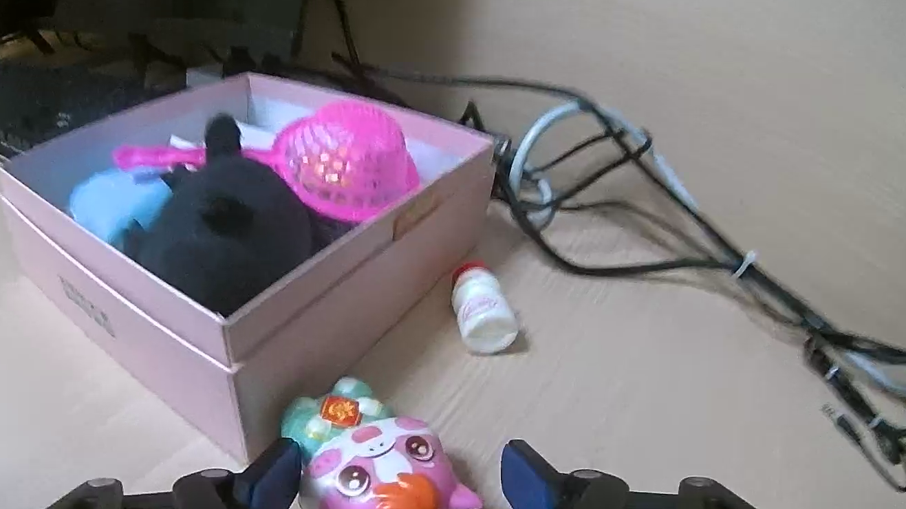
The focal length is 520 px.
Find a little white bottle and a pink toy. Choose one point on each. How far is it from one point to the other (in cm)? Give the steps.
Little white bottle: pixel (486, 318), depth ≈ 22.1 cm
Pink toy: pixel (382, 486), depth ≈ 13.9 cm
Gap across the image ≈ 6.4 cm
Depth gap = 22.1 − 13.9 = 8.2 cm
Straight-line distance = √(gap across the image² + depth gap²) = √(6.4² + 8.2²) = 10.4 cm
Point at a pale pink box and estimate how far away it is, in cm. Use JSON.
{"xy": [229, 374], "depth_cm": 14.3}
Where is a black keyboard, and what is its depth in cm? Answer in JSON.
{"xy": [19, 107], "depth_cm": 35.6}
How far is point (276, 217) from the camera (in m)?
0.194
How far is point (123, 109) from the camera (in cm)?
33.5
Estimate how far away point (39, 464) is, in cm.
15.9
